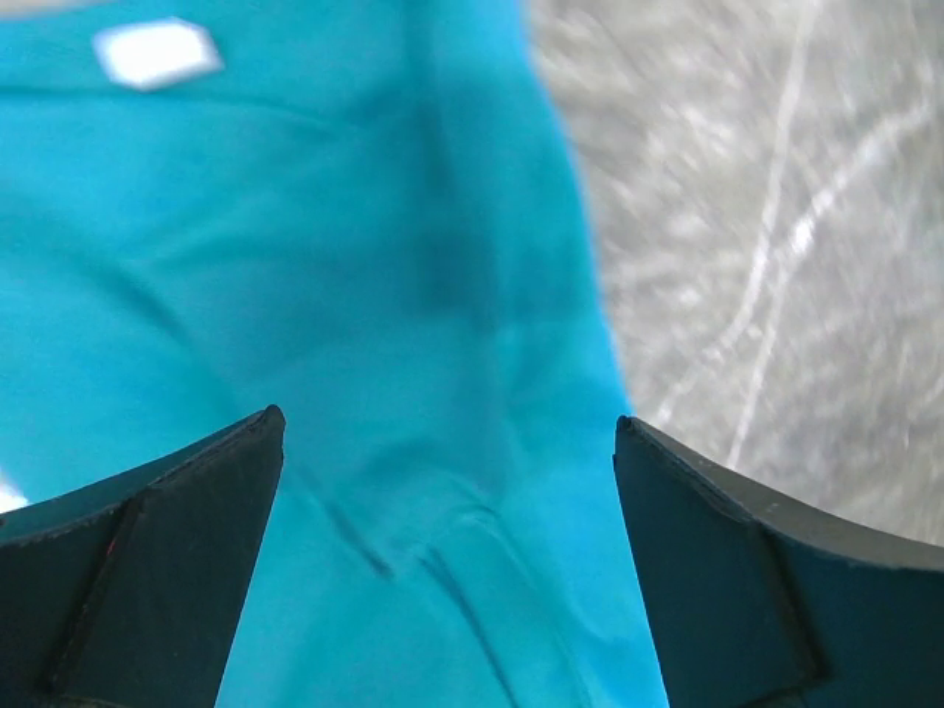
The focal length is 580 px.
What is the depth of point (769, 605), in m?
0.072
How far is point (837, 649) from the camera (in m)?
0.060
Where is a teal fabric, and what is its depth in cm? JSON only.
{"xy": [332, 227], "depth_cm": 20.3}
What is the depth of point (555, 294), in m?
0.236
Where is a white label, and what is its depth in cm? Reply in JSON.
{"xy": [149, 55], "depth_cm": 17.0}
